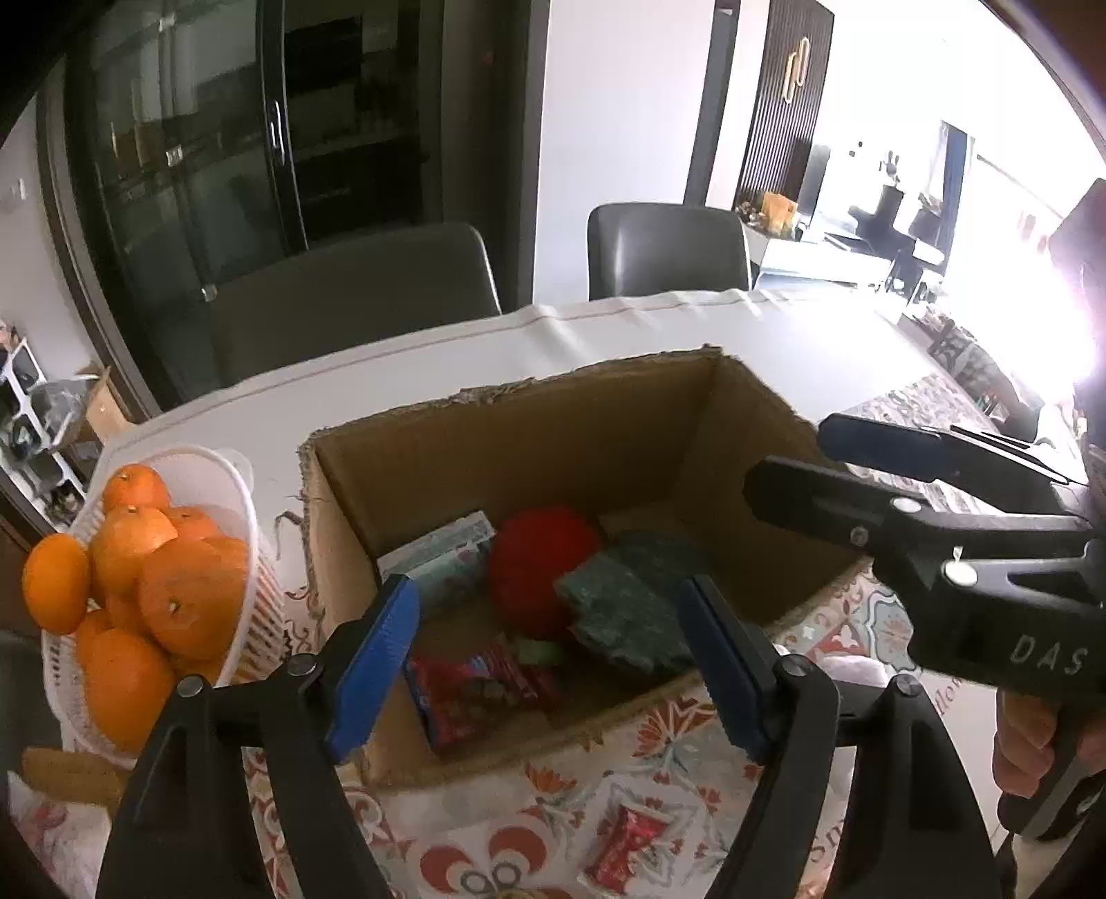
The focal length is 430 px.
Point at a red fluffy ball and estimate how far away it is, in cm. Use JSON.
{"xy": [543, 568], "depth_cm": 21.4}
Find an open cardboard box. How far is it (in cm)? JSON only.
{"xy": [526, 443], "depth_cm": 22.1}
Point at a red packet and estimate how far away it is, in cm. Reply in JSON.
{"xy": [477, 689], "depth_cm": 21.5}
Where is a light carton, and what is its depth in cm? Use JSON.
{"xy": [443, 554], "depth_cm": 22.8}
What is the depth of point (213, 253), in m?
0.94
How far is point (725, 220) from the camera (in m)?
0.65
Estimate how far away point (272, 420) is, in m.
0.38
